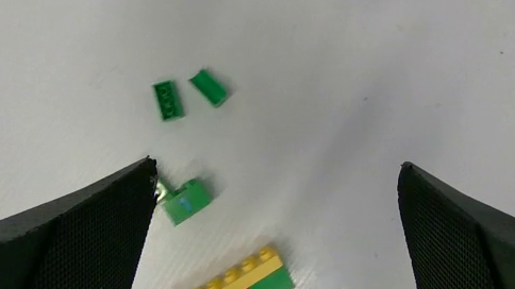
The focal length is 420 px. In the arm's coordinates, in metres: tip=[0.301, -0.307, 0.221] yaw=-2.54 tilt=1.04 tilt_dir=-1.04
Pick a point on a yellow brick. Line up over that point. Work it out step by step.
Yellow brick: pixel (256, 267)
Where the gripper would land: (258, 177)
Gap right in the picture ≈ 0.000 m
Gap up in the picture ≈ -0.068 m
Picture right, in the arm's axes = (cos(yaw), sin(yaw)) = (cos(-2.54), sin(-2.54)) = (-0.824, -0.566)
Picture up, in the arm's axes = (-sin(yaw), cos(yaw)) = (0.566, -0.824)
Move = gap right · picture right + gap up · picture up = 0.000 · (-0.824, -0.566) + (-0.068) · (0.566, -0.824) = (-0.038, 0.056) m
New position = tip + move = (0.301, -0.307) + (-0.038, 0.056) = (0.263, -0.251) m
Length of the move = √((-0.038)² + 0.056²) = 0.068 m
Lined up before moving (within 0.02 m)? 0.068 ≥ 0.02, so no
